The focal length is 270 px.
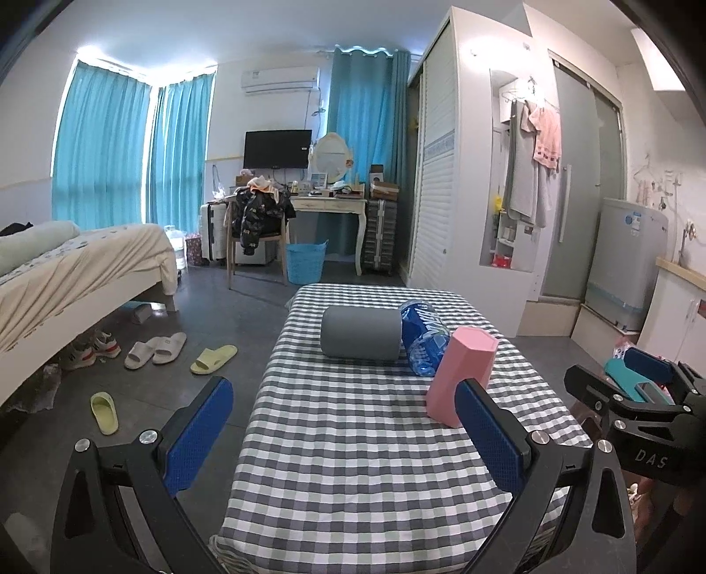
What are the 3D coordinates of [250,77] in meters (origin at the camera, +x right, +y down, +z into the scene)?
(-1.030, -2.499, 2.097)

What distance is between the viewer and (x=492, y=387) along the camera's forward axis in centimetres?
30.8

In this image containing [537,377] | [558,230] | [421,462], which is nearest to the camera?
[421,462]

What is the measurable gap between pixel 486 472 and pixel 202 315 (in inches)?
67.96

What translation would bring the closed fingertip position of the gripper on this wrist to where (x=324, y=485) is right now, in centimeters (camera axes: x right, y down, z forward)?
(-1.6, 11.8, 5.9)

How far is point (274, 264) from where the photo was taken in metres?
2.674

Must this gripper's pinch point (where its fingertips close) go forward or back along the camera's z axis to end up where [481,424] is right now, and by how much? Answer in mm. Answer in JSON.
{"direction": "back", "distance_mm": 49}

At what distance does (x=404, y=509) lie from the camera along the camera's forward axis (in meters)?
0.167

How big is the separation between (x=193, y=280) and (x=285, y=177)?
1432 mm

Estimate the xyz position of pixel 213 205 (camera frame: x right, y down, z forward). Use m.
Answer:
(-1.313, -0.977, 2.398)

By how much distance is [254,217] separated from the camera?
1690 millimetres

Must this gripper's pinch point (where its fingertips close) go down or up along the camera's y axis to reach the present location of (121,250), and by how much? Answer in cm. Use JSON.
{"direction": "up", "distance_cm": 29.9}

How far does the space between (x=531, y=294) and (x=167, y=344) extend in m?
2.114

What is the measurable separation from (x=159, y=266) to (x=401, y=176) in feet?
7.620

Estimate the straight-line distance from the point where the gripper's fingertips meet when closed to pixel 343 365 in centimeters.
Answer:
23.1

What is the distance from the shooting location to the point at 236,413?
0.876m

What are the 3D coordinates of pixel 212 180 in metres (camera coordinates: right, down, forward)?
(-1.527, -1.432, 2.687)

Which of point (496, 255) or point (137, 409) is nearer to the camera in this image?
point (137, 409)

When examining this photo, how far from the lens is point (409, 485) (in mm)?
190

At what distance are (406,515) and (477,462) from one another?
0.092 meters

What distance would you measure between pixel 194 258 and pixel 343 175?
181.5cm

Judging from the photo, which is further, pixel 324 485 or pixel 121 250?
pixel 121 250

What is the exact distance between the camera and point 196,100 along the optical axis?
234.1cm

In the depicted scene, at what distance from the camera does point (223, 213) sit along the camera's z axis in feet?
7.901

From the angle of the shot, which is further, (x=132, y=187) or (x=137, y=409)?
(x=132, y=187)

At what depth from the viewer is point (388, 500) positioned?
0.176m

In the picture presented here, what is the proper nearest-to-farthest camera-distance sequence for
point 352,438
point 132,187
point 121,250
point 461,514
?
point 461,514 < point 352,438 < point 121,250 < point 132,187
